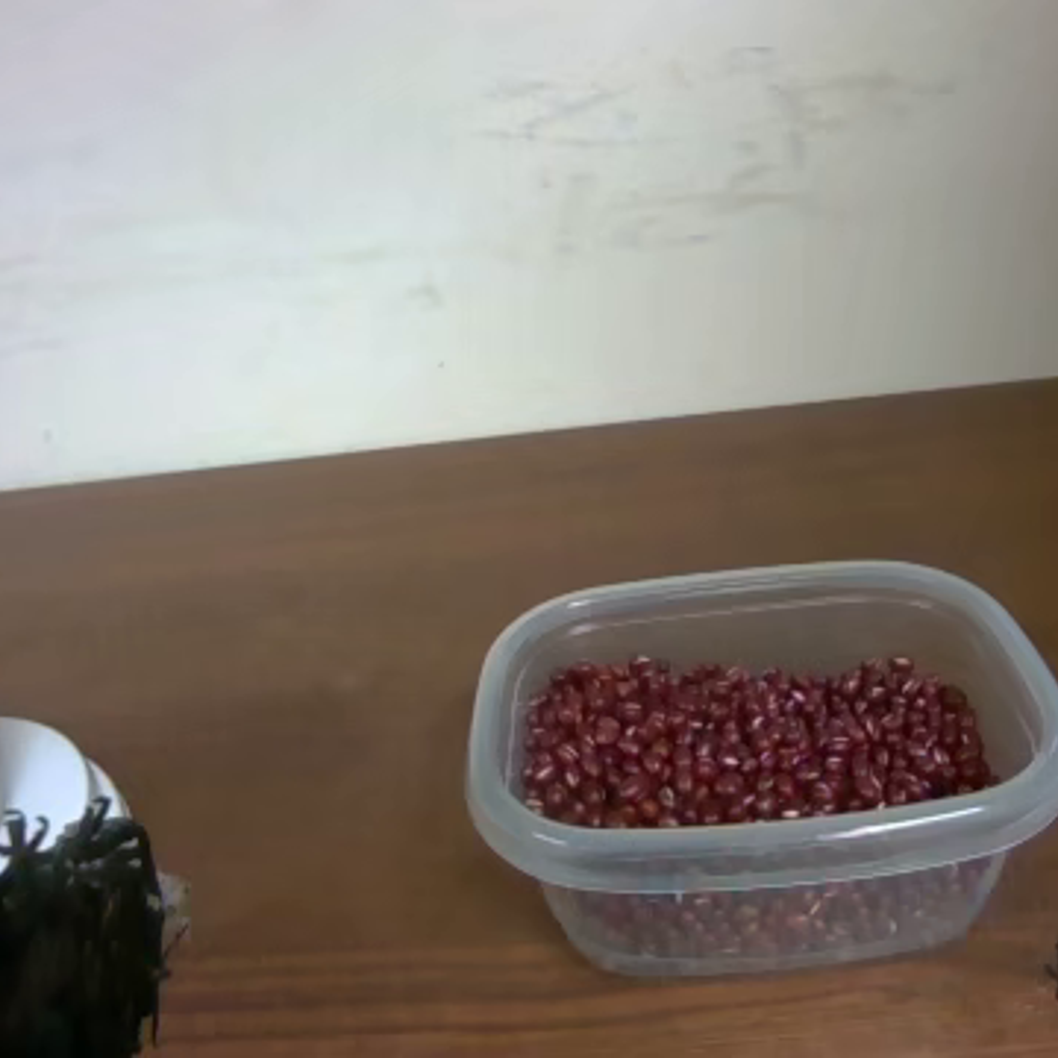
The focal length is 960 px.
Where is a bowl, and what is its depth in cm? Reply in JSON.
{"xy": [745, 897], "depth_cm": 24.1}
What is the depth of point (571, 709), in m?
0.295
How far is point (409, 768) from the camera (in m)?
0.361
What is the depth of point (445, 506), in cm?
54.9
